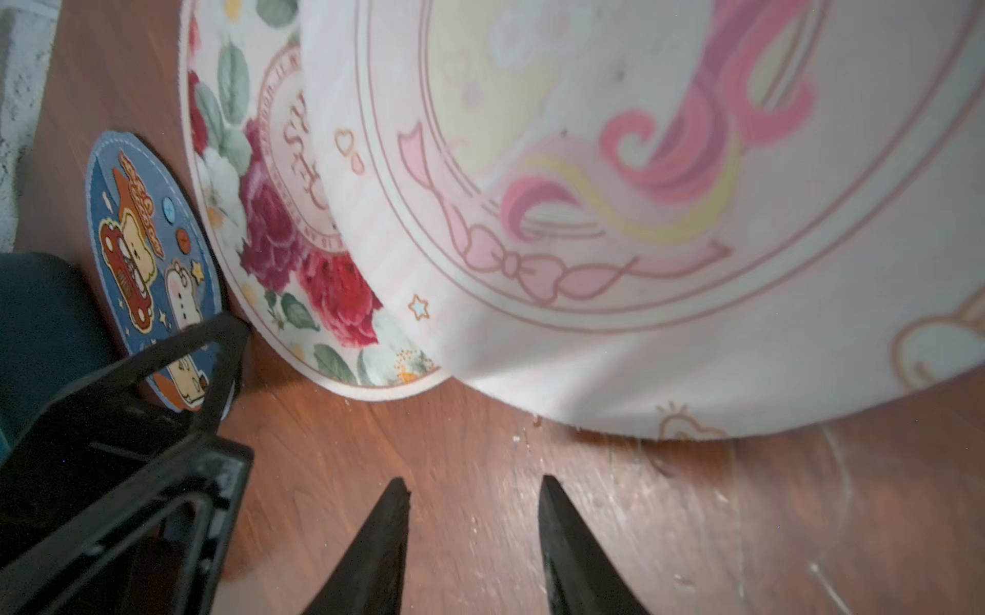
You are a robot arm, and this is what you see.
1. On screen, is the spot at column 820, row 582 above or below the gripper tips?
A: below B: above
A
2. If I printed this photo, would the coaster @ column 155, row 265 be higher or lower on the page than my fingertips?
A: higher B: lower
A
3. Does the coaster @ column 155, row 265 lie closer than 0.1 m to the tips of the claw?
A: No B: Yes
A
